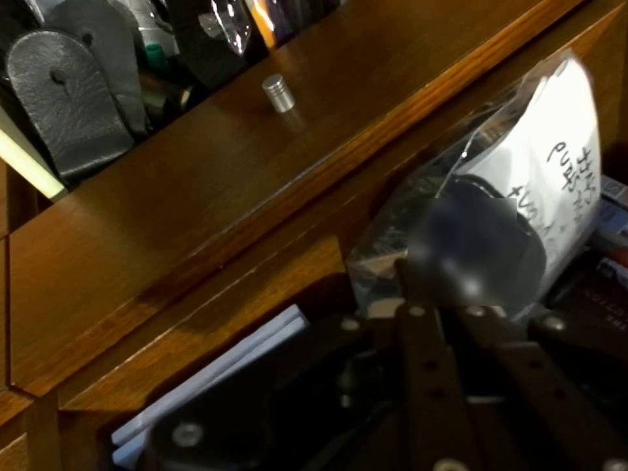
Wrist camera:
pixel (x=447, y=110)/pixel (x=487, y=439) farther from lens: Pixel (x=447, y=110).
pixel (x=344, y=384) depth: 0.121 m.
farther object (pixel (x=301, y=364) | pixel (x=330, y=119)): Pixel (x=330, y=119).
